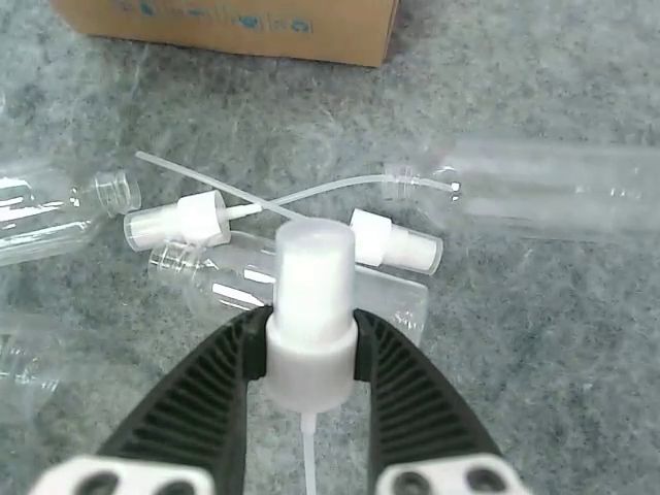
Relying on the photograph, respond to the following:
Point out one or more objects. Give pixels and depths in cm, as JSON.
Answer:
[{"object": "box wall", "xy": [228, 25], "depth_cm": 20.6}, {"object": "bottle", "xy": [279, 279], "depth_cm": 11.8}]

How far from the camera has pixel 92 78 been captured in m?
0.232

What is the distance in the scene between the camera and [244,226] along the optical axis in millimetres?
218

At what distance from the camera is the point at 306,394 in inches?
4.76

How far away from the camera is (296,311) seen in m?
0.116

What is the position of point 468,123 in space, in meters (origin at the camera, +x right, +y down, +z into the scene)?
(0.063, -0.061, 0.226)

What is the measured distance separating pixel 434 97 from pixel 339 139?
0.051 meters

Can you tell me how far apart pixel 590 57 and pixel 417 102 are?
90 mm

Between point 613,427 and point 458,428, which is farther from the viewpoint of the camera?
point 613,427

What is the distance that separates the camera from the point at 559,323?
20.7 cm

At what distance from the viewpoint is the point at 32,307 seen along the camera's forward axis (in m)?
0.212

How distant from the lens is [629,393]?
7.91 inches

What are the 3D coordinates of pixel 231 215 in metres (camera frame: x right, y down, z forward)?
(-0.050, -0.016, 0.217)

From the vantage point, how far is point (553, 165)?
0.724 feet

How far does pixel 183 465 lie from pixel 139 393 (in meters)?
0.142

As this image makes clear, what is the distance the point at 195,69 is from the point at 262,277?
4.36 inches

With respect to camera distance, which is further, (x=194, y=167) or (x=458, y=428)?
(x=194, y=167)

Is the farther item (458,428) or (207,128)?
(207,128)
